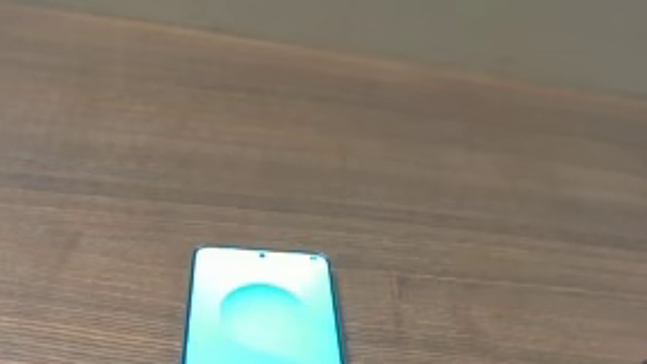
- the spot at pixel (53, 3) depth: 0.60 m.
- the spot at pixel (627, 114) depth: 0.62 m.
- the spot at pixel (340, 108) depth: 0.54 m.
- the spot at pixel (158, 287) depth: 0.35 m.
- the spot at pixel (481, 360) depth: 0.35 m.
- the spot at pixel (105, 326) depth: 0.33 m.
